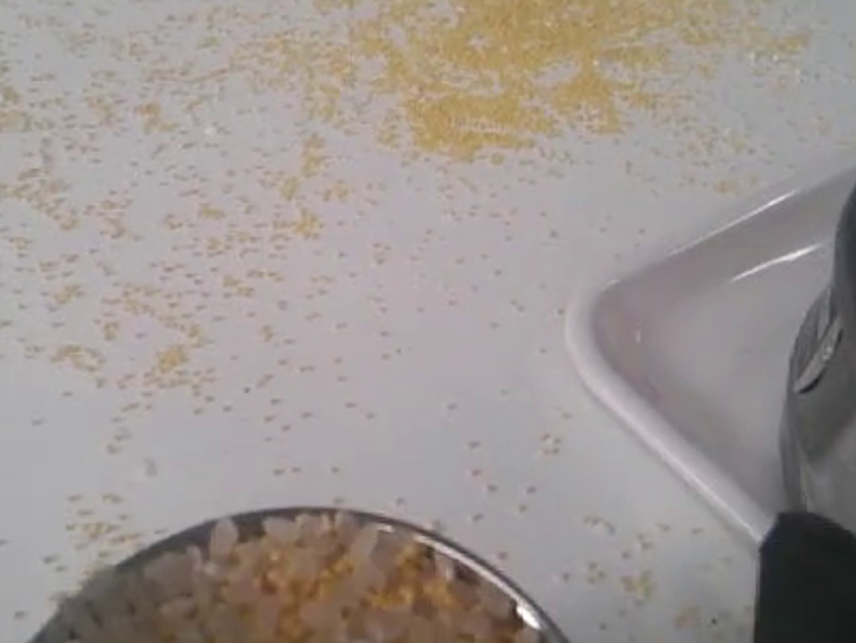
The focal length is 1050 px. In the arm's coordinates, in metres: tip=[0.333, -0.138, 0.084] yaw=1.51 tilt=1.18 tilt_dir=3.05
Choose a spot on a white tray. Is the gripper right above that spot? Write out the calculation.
White tray: pixel (682, 347)
Where the gripper would land: (368, 592)
Error right in the image ≈ 0.086 m
Error up in the image ≈ 0.120 m
Image right, in the arm's axes = (cos(yaw), sin(yaw)) = (cos(1.51), sin(1.51)) = (0.061, 0.998)
Image up, in the arm's axes = (-sin(yaw), cos(yaw)) = (-0.998, 0.061)
Move = error right × image right + error up × image up = 0.086 × (0.061, 0.998) + 0.120 × (-0.998, 0.061) = (-0.115, 0.093) m
Target = tip + move = (0.333, -0.138) + (-0.115, 0.093) = (0.218, -0.045) m
Distance to move = √((-0.115)² + 0.093²) = 0.148 m
Lined up (within 0.02 m)? 0.148 ≥ 0.02, so no
